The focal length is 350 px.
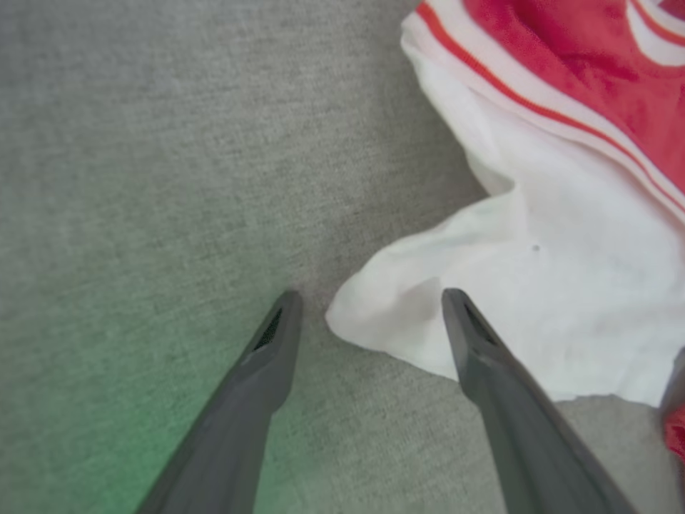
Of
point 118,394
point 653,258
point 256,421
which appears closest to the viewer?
point 256,421

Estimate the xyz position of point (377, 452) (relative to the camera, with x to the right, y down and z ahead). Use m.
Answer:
(0.011, 0.062, 0.113)

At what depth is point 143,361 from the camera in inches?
4.00

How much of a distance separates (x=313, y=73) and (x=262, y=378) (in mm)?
95

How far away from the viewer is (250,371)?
0.251 ft

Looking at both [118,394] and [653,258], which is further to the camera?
[653,258]

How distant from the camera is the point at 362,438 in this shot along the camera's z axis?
0.367ft

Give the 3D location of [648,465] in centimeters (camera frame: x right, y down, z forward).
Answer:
(13.5, 9.3, 14.1)

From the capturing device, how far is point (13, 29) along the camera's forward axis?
10.2 centimetres

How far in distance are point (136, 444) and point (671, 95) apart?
240 mm

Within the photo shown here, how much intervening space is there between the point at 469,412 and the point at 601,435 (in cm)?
6.5

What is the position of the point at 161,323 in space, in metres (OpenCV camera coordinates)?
(-0.050, 0.018, 0.103)

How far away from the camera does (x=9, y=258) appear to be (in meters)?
0.098

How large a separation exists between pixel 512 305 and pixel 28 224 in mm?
147

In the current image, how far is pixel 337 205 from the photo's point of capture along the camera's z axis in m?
0.114

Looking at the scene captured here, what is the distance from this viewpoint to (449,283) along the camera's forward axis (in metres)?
0.113

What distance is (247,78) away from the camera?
0.367 ft

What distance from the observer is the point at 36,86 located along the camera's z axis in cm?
10.2

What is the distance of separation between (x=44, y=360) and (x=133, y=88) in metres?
0.079

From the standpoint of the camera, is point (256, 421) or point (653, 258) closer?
point (256, 421)

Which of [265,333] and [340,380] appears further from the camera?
[340,380]

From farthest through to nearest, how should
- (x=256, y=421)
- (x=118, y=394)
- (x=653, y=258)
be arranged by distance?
(x=653, y=258)
(x=118, y=394)
(x=256, y=421)

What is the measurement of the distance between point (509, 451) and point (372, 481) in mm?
63
